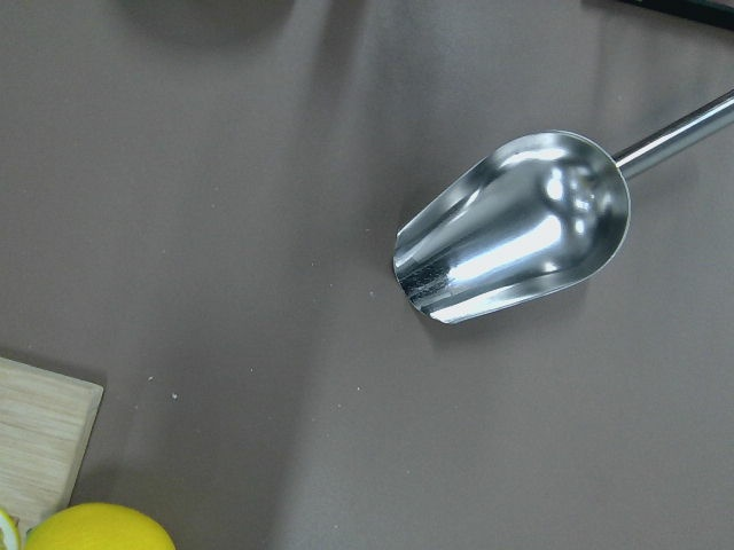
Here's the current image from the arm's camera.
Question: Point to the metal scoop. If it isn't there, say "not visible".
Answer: column 516, row 228

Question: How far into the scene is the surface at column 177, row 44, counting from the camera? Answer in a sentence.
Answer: I'd estimate 0.370 meters.

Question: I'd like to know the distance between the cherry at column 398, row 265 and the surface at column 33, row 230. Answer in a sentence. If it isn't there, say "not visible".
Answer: not visible

